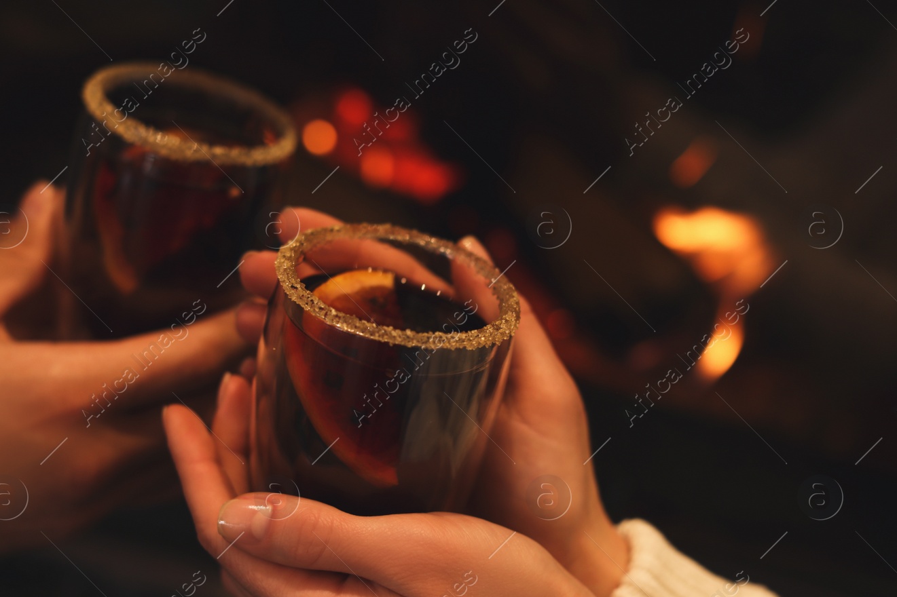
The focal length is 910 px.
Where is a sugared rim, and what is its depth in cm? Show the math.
Location: (391, 332)
Endpoints: (276, 260), (517, 317)
Span in pixels = √((517 − 276)² + (317 − 260)²) = 248 px
Real span ≈ 8.1 cm
Distance = focal length × real span ÷ span in pixels = 910 × 8.1 ÷ 248 = 29.7 cm
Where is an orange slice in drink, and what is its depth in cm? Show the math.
Location: (350, 374)
Endpoints: (339, 273), (363, 477)
Span in pixels = √((363 − 339)² + (477 − 273)²) = 205 px
Real span ≈ 6.5 cm
Distance = focal length × real span ÷ span in pixels = 910 × 6.5 ÷ 205 = 28.9 cm
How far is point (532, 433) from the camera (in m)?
0.375
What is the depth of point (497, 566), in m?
0.311
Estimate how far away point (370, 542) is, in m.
0.292
